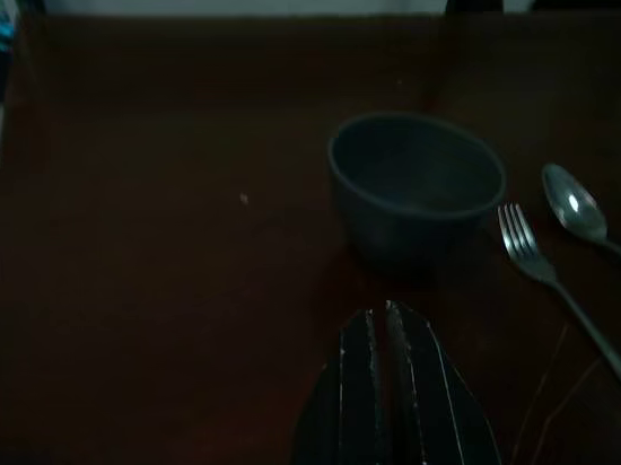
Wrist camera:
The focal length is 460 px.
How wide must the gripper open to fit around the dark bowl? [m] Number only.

0.098

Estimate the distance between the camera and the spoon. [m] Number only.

0.353

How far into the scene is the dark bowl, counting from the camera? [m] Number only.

0.308

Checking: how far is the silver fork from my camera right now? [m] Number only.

0.336

